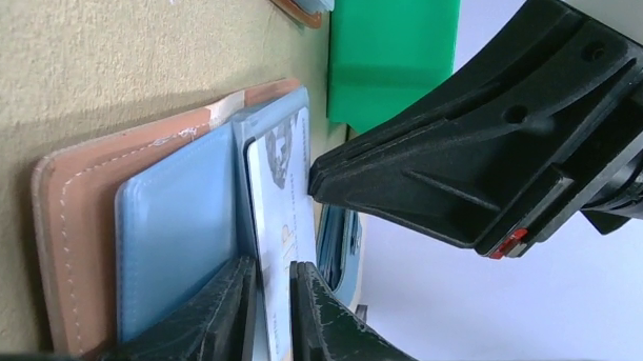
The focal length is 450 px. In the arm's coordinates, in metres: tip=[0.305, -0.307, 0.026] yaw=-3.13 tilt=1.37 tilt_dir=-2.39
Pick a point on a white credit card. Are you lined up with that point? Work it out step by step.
White credit card: pixel (278, 152)
Where the gripper would land if lowered vertically: (265, 267)
Offset right in the picture ~ 0.010 m
Offset up in the picture ~ 0.038 m
Picture right, in the arm's axes = (cos(yaw), sin(yaw)) = (cos(-3.13), sin(-3.13)) = (-1.000, -0.012)
Picture up, in the arm's axes = (-sin(yaw), cos(yaw)) = (0.012, -1.000)
Move = offset right * picture right + offset up * picture up = 0.010 * (-1.000, -0.012) + 0.038 * (0.012, -1.000) = (-0.010, -0.038) m
Goal = tip + move = (0.305, -0.307) + (-0.010, -0.038) = (0.295, -0.345) m
Distance to move = sqrt((-0.010)**2 + (-0.038)**2) = 0.039 m
Lined up (within 0.02 m)? 0.039 >= 0.02, so no
